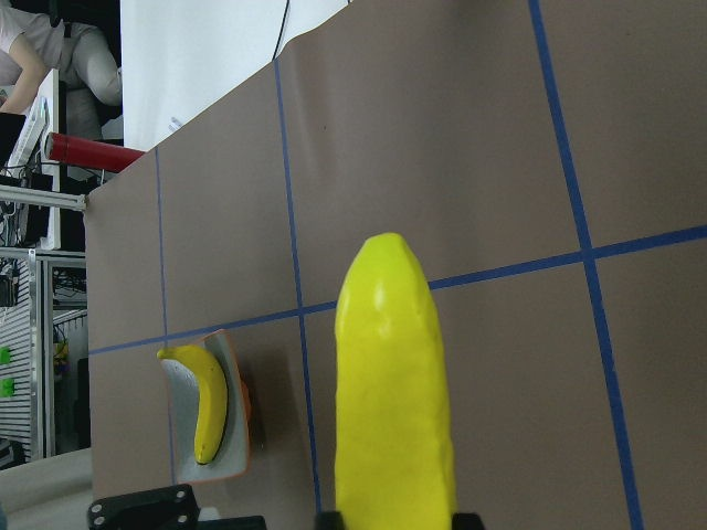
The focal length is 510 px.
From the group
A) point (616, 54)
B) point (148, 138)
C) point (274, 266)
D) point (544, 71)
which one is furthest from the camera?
point (148, 138)

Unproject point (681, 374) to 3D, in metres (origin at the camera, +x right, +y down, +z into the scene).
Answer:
(0.264, 0.090, 0.411)

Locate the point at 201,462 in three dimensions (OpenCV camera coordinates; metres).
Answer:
(-0.225, 0.294, 0.753)

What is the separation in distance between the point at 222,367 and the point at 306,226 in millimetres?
249

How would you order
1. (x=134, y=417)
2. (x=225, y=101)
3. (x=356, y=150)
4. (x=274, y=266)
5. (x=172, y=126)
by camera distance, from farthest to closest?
(x=172, y=126) → (x=134, y=417) → (x=225, y=101) → (x=274, y=266) → (x=356, y=150)

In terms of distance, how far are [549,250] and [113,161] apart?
1.098 m

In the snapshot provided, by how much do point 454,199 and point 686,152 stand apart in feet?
0.722

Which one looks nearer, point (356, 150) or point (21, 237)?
point (356, 150)

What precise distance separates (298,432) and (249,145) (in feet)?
1.505

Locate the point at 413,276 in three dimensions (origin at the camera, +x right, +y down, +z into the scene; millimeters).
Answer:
(19, 4, 160)

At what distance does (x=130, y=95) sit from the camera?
1.420 m

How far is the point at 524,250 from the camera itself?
1.663 ft

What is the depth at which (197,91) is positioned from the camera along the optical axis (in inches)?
46.02

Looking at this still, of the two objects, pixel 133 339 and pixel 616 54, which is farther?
pixel 133 339

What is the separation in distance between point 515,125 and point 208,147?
59.3cm

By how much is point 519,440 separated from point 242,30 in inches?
37.29

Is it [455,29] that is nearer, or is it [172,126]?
[455,29]

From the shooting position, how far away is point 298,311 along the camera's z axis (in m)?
0.736

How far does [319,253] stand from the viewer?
71.0cm

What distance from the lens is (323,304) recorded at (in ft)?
2.305

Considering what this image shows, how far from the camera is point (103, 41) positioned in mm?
2260

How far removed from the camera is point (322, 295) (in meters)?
0.705

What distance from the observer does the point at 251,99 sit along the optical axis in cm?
83.8
